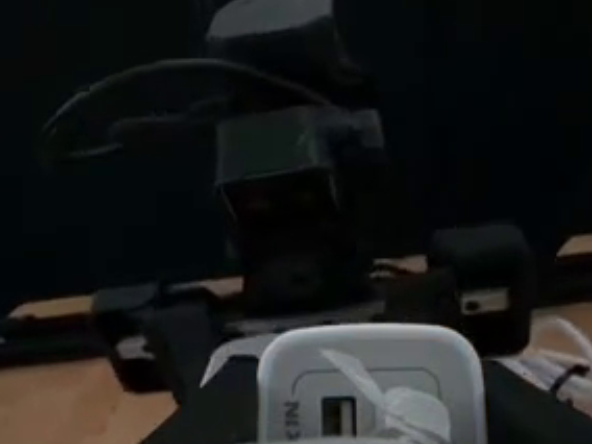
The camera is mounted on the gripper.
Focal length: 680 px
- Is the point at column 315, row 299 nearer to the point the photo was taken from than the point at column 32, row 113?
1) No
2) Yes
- 2) Yes
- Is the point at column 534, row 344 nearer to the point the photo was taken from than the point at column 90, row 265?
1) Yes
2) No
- 1) Yes
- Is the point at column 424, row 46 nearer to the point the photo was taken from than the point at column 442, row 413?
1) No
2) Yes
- 1) No
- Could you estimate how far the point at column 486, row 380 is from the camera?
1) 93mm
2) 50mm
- 1) 93mm
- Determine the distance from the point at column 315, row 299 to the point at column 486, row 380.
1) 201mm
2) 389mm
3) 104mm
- 1) 201mm
